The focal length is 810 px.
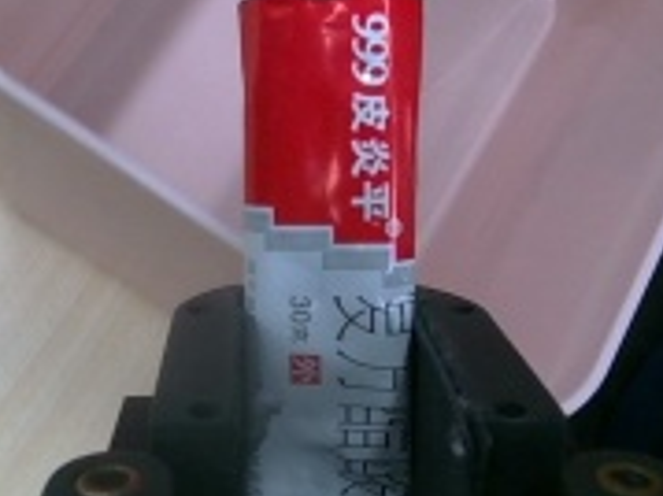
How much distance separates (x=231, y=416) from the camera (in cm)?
7.5

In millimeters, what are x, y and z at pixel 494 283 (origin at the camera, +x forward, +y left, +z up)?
(253, -49, -11)

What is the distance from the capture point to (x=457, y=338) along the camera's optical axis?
0.09 metres

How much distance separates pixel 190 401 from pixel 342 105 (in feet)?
0.12

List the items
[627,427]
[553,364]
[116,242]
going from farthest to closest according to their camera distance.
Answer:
[627,427]
[116,242]
[553,364]

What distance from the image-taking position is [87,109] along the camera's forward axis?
0.27 meters

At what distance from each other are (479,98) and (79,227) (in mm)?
177

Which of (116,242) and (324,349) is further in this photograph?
(116,242)

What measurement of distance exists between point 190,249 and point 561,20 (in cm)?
22.9

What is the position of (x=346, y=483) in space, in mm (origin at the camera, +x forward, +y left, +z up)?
(95, -2, -28)

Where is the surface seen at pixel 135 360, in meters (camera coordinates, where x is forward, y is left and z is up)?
(0.264, 0.066, -0.038)

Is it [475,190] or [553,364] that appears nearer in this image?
[553,364]

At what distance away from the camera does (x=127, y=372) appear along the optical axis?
0.863 feet

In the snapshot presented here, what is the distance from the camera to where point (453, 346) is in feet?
0.30

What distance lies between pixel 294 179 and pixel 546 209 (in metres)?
0.18

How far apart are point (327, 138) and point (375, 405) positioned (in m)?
0.03

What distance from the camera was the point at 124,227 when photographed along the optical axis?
0.19 m

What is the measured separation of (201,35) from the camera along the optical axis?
292mm

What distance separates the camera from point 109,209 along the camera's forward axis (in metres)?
0.18

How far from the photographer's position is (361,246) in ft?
0.31

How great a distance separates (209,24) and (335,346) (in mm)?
223

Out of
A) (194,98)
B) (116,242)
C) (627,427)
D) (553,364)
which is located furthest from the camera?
(627,427)

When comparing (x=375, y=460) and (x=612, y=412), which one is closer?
(x=375, y=460)
